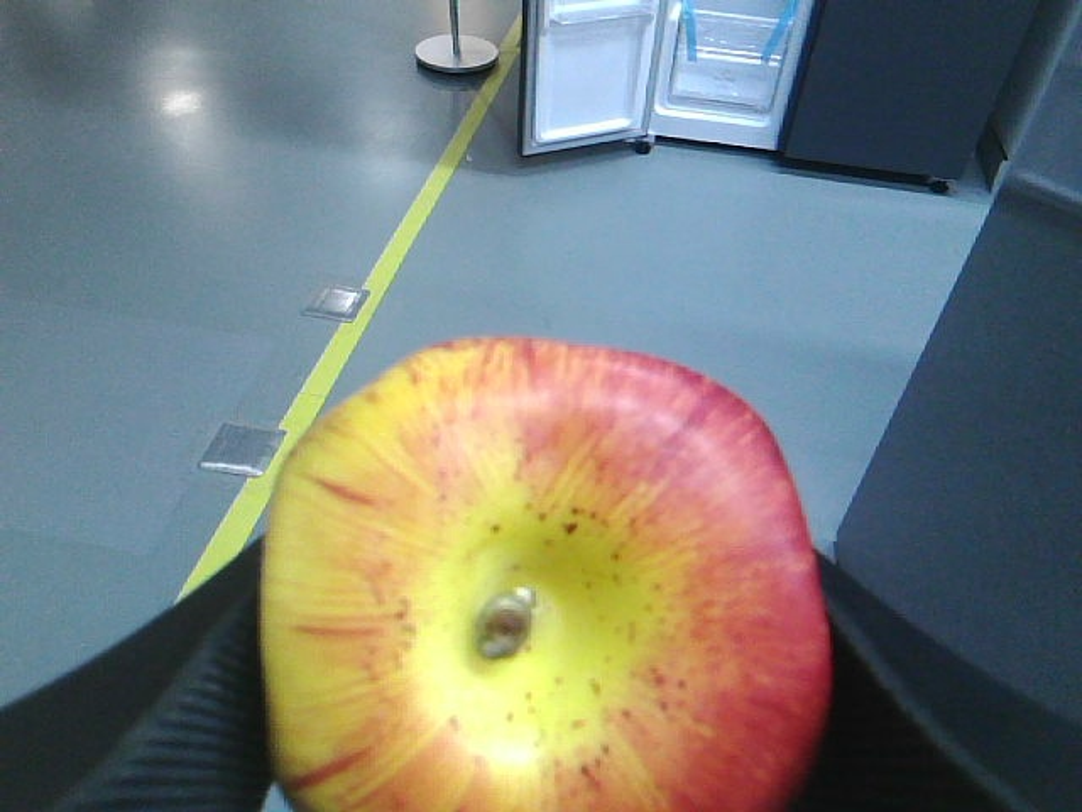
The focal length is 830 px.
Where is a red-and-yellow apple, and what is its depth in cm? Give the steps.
Pixel: (541, 576)
Endpoints: (262, 575), (817, 575)
Span in pixels = 817 - 262 = 555 px
True span ≈ 6.1 cm
Depth = focal length × true span / span in pixels = 830 × 6.1 / 555 = 9.1 cm
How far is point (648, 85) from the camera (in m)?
2.260
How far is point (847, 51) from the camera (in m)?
2.115
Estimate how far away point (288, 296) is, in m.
1.839
